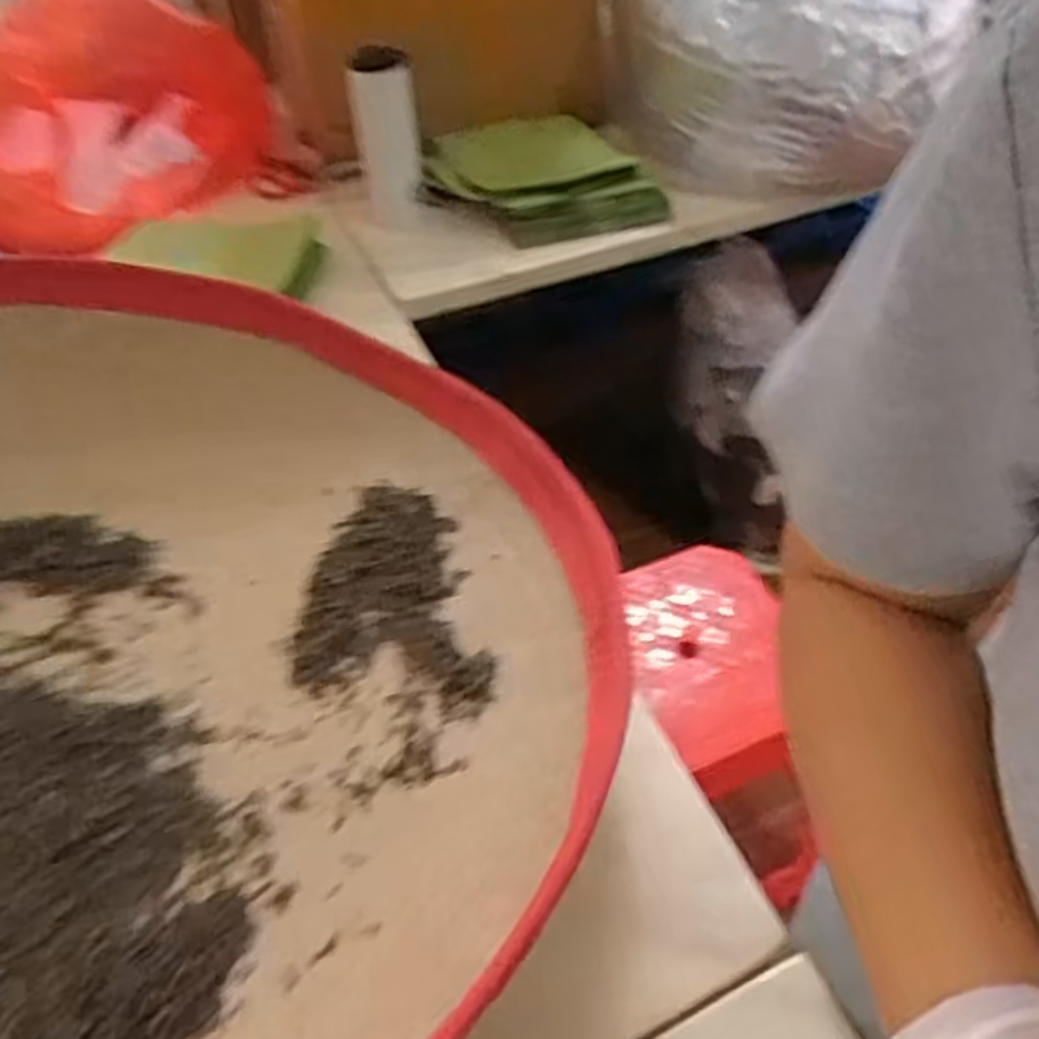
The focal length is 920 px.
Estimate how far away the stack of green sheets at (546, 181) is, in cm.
125.5
